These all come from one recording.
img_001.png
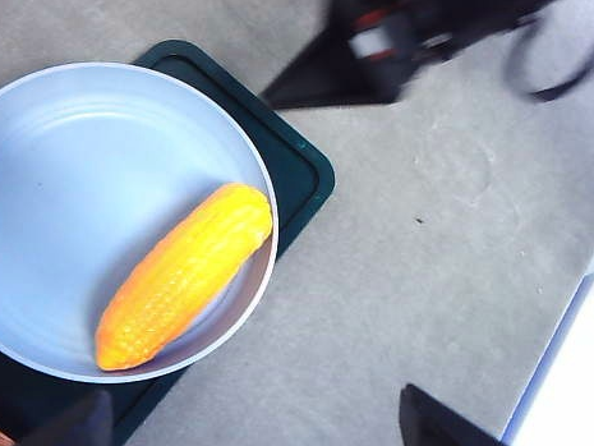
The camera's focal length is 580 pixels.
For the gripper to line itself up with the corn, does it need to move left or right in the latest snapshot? Left
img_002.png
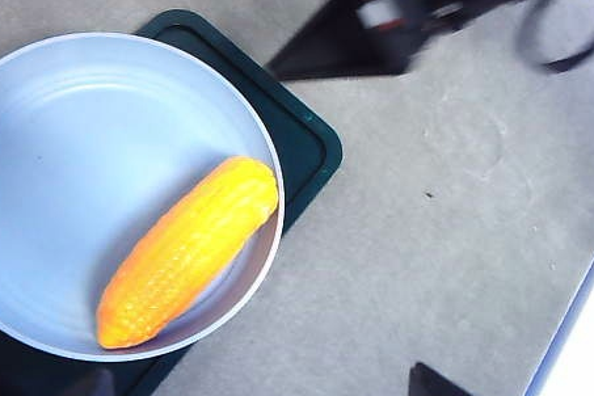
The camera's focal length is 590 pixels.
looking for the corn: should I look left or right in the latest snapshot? Left
